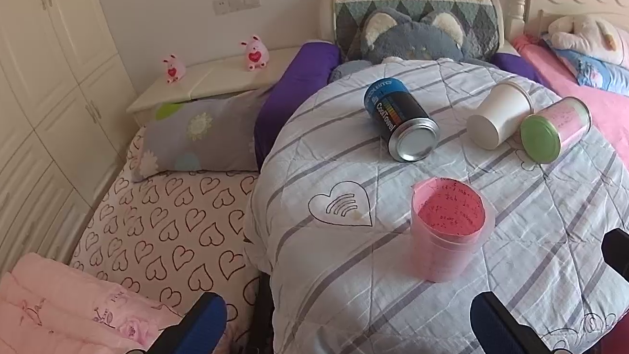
The blue-black can is approximately 6.0 centimetres in width.
The photo places the white cup seen at (497, 114) at a depth of 32.7 centimetres.
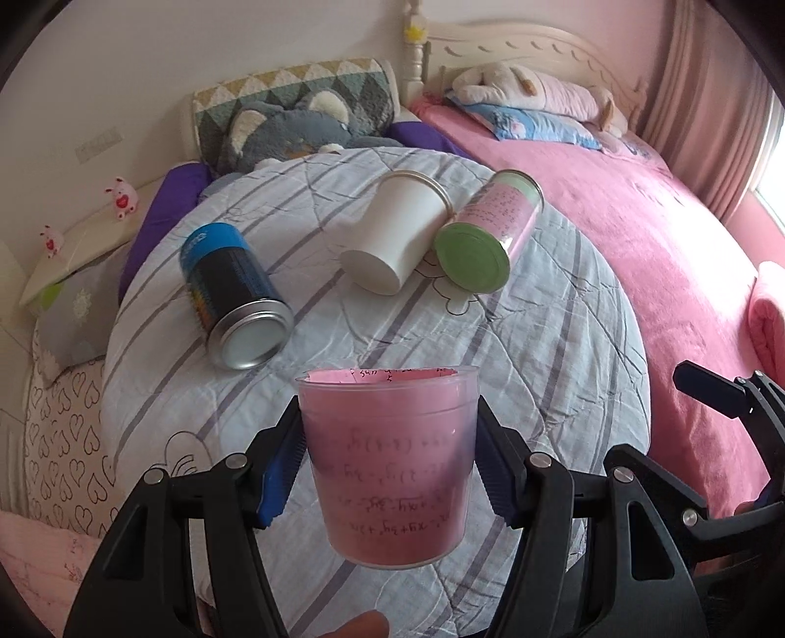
The photo places the white paper cup seen at (397, 230) at a depth of 22.0 centimetres.
